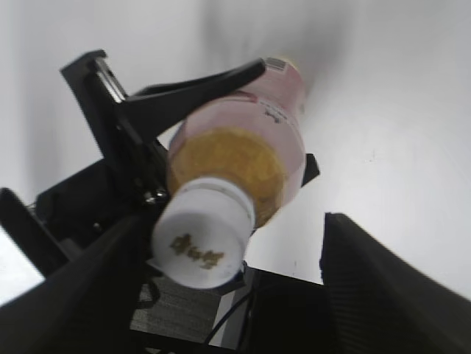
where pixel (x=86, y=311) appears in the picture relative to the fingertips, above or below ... below
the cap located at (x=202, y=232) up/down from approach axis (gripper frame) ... 0.3 cm up
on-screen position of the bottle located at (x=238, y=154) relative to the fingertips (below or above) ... above
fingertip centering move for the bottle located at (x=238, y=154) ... 0.3 cm to the right and 1.5 cm up
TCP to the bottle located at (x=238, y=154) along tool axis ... 3.7 cm
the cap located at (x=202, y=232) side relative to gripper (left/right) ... left
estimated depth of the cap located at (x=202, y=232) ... 11.9 cm
